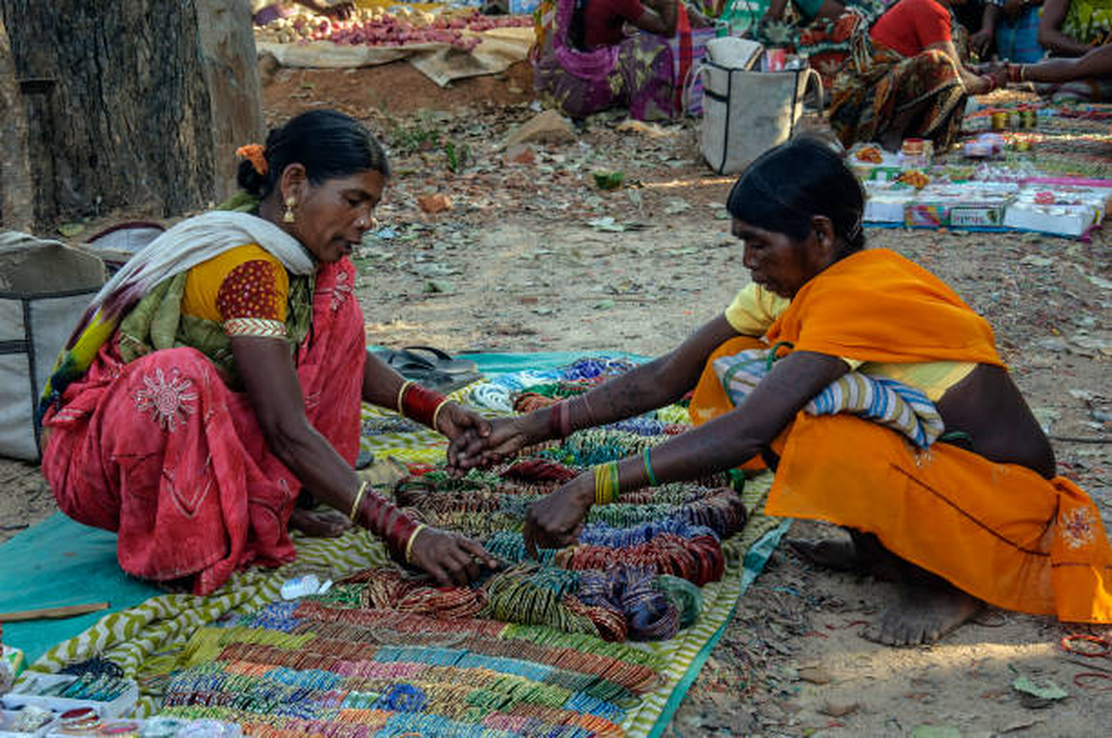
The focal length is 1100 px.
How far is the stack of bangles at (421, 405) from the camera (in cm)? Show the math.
Edges: (397, 393), (439, 413)
True size ~ 15.2 cm
Size in the image = sqrt((439 - 397)**2 + (413 - 393)**2) = 47 px
Depth = focal length * true size / size in the image = 1100 * 15.2 / 47 = 355.7 cm
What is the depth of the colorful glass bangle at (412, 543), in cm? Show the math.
Edges: (423, 522), (404, 559)
True size ~ 10.6 cm
Size in the image = sqrt((423 - 404)**2 + (559 - 522)**2) = 42 px
Depth = focal length * true size / size in the image = 1100 * 10.6 / 42 = 277.6 cm
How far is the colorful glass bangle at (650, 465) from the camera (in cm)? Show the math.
Edges: (645, 450), (653, 486)
True size ~ 9.3 cm
Size in the image = sqrt((653 - 645)**2 + (486 - 450)**2) = 37 px
Depth = focal length * true size / size in the image = 1100 * 9.3 / 37 = 276.5 cm
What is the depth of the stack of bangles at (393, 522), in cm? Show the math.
Edges: (353, 500), (414, 543)
True size ~ 19.4 cm
Size in the image = sqrt((414 - 353)**2 + (543 - 500)**2) = 75 px
Depth = focal length * true size / size in the image = 1100 * 19.4 / 75 = 284.5 cm
